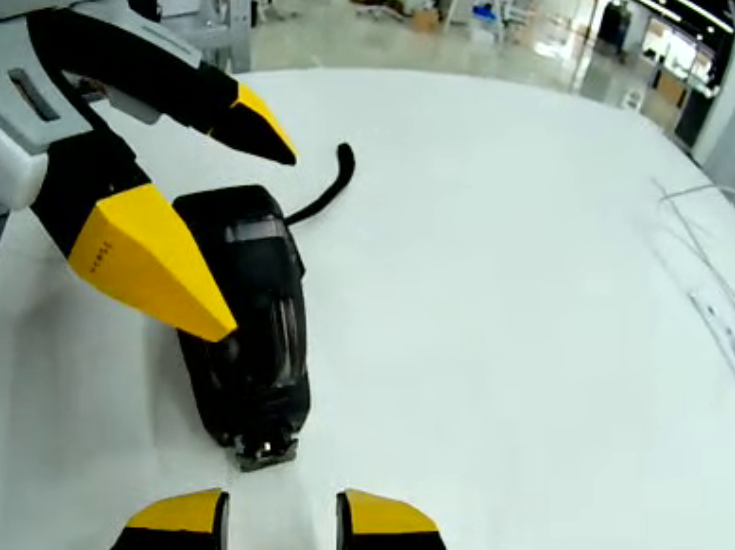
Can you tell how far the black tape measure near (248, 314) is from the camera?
The depth is 4.9 in.
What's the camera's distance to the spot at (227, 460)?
6.0 in, roughly.
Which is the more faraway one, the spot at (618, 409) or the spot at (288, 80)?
The spot at (288, 80).
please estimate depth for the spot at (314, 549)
5.3 in.
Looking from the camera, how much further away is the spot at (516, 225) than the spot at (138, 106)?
About 5.3 in.
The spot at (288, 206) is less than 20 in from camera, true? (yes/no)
Yes
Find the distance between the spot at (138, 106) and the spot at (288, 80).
Somewhere around 12.1 in.
